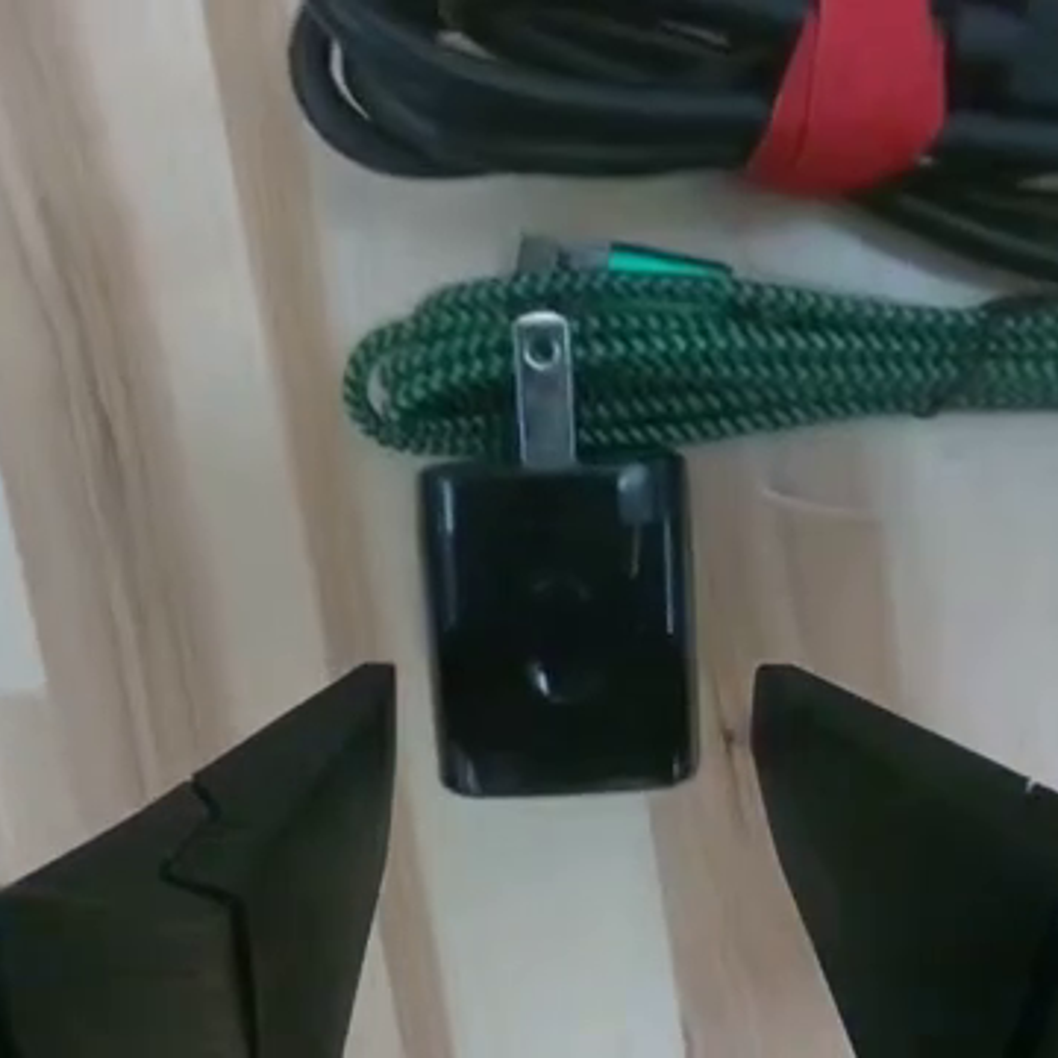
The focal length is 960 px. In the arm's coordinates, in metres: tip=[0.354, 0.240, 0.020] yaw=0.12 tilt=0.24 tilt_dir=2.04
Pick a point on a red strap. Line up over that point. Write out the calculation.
Red strap: at (859, 107)
Spot straight below the gripper: (581, 699)
Error right in the image ≈ 0.030 m
Error up in the image ≈ 0.066 m
Image right, in the arm's axes = (cos(yaw), sin(yaw)) = (cos(0.12), sin(0.12)) = (0.993, 0.120)
Image up, in the arm's axes = (-sin(yaw), cos(yaw)) = (-0.120, 0.993)
Move = error right × image right + error up × image up = 0.030 × (0.993, 0.120) + 0.066 × (-0.120, 0.993) = (0.022, 0.069) m
Target = tip + move = (0.354, 0.240) + (0.022, 0.069) = (0.376, 0.309) m
Length of the move = √(0.022² + 0.069²) = 0.072 m
Lined up already (within 0.02 m)? 0.072 ≥ 0.02, so no
